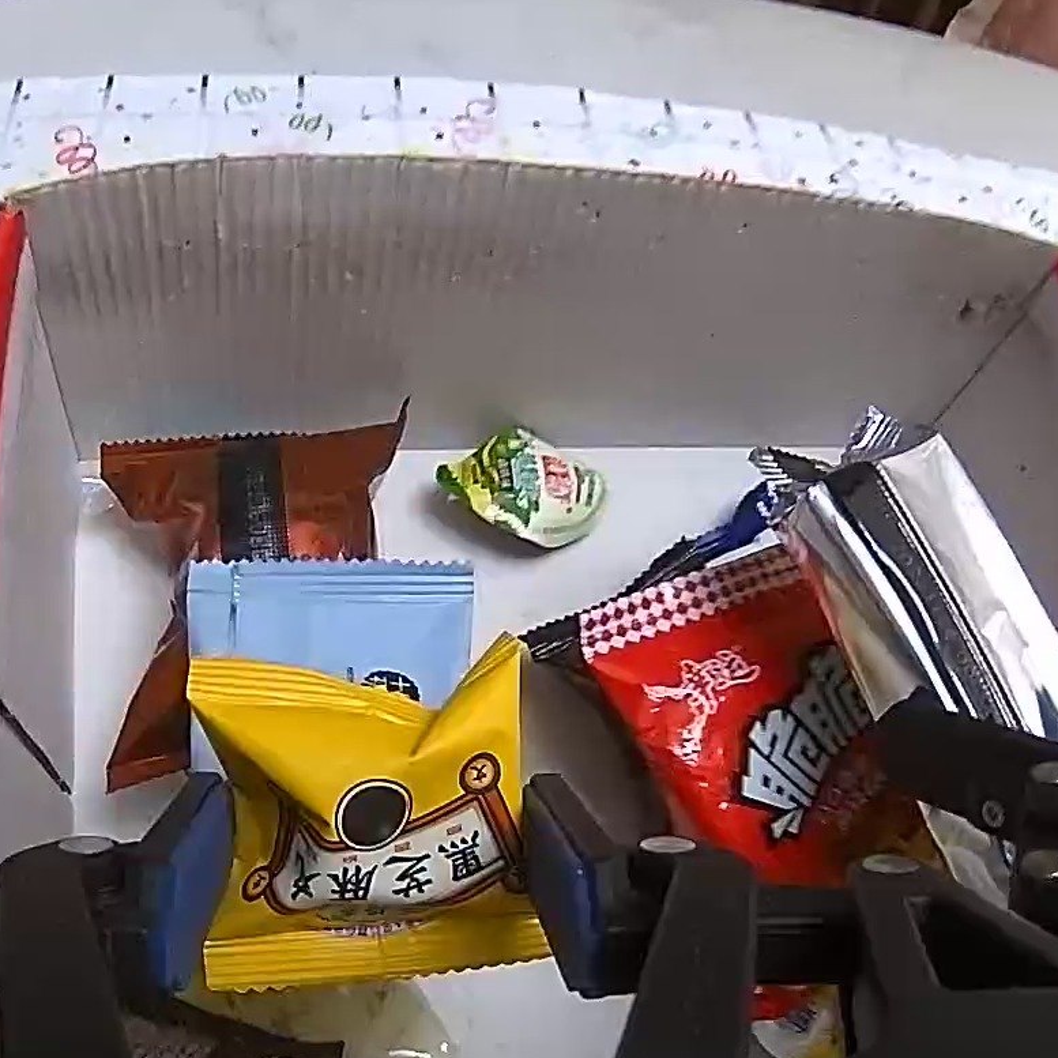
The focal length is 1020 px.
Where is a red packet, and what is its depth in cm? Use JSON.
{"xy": [740, 720], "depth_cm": 21.5}
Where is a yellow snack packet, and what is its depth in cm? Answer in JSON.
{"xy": [368, 816], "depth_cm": 14.0}
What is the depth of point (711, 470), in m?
0.307
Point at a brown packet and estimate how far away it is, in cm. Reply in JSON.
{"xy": [249, 496], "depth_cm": 23.0}
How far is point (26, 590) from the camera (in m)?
0.209
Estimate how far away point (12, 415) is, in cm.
19.4
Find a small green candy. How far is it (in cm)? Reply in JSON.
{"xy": [523, 496], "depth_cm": 27.9}
